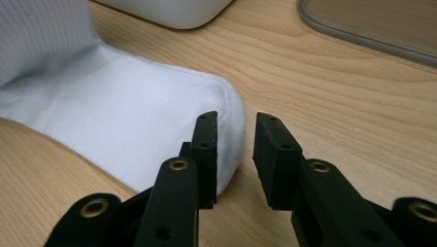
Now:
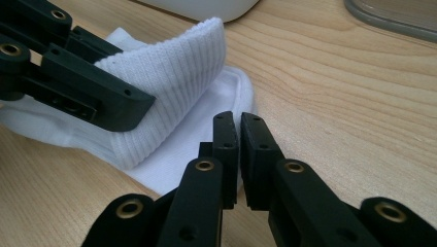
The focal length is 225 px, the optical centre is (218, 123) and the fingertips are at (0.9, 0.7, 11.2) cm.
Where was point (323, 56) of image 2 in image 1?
[276, 58]
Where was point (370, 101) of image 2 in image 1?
[313, 97]
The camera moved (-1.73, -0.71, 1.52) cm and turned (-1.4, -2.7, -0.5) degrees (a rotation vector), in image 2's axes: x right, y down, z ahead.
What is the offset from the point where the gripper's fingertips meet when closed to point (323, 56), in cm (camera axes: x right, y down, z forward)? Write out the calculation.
Same point in image 1: (276, 58)
Lens distortion: small
Without the rotation = (276, 58) rotated by (1.4, 2.7, 0.5) degrees = (289, 52)
Shift in x = 289 − 323 = -34 px
Pixels from centre = 289 − 218 = 71 px
Depth = (focal length × move right − pixels from centre × move ahead) / shift = (225 × (-1.73) − 71 × 1.52) / (-34) = (-389.25 − 107.92) / (-34) = -497.17 / (-34) = 14.6 cm
Right of the camera = (x − centre x) × depth / focal length = (323 − 218) × 14.6 / 225 = 6.8 cm
Down from the camera = (y − centre y) × depth / focal length = (56 − 123) × 14.6 / 225 = -4.3 cm
From the fingertips = (right, down, depth) − fingertips = (6.8, -4.3, 14.6) − (0.9, 0.7, 11.2) = (5.9, -5.0, 3.4) cm
Would the fingertips close on that exact spot? no
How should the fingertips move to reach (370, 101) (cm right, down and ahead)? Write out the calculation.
Same point in image 1: (313, 97)
Lens distortion: small
Without the rotation = (313, 97) rotated by (1.4, 2.7, 0.5) degrees = (326, 92)
Shift in x = 326 − 370 = -44 px
Pixels from centre = 326 − 218 = 108 px
Depth = (focal length × move right − pixels from centre × move ahead) / shift = (225 × (-1.73) − 108 × 1.52) / (-44) = (-389.25 − 164.16) / (-44) = -553.41 / (-44) = 12.6 cm
Right of the camera = (x − centre x) × depth / focal length = (370 − 218) × 12.6 / 225 = 8.5 cm
Down from the camera = (y − centre y) × depth / focal length = (101 − 123) × 12.6 / 225 = -1.2 cm
From the fingertips = (right, down, depth) − fingertips = (8.5, -1.2, 12.6) − (0.9, 0.7, 11.2) = (7.6, -1.9, 1.4) cm
Would the fingertips close on that exact spot? no
